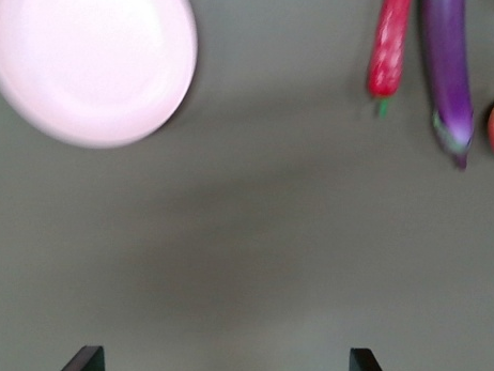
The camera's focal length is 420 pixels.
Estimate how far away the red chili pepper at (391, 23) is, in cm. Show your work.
Physical size ≈ 2.8 cm
Endpoints: (378, 20), (406, 27)
Apparent size = √((406 − 378)² + (27 − 20)²) = 29 px
Depth = focal length × physical size ÷ apparent size = 420 × 2.8 ÷ 29 = 40.6 cm
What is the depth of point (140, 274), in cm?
51.8
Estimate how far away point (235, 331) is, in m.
0.56
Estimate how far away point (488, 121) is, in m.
0.46
